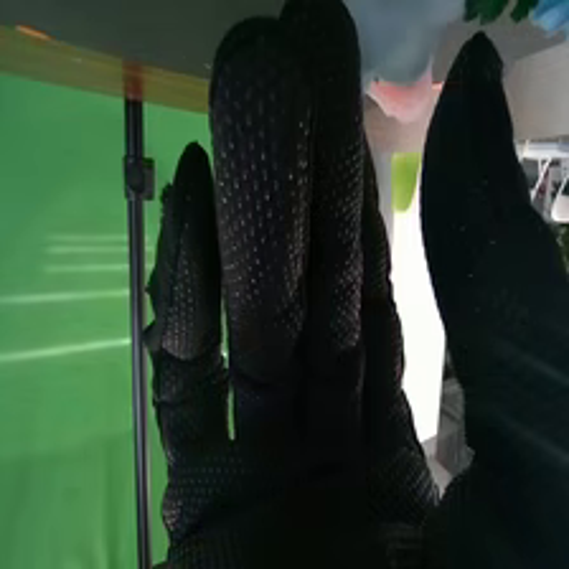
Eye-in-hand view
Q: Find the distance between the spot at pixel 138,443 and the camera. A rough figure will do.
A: 0.40 m
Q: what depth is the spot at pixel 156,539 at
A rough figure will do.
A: 1.25 m
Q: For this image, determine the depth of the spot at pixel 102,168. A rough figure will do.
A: 1.03 m
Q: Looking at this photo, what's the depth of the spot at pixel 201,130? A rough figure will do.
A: 1.16 m
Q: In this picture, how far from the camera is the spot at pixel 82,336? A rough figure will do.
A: 1.06 m
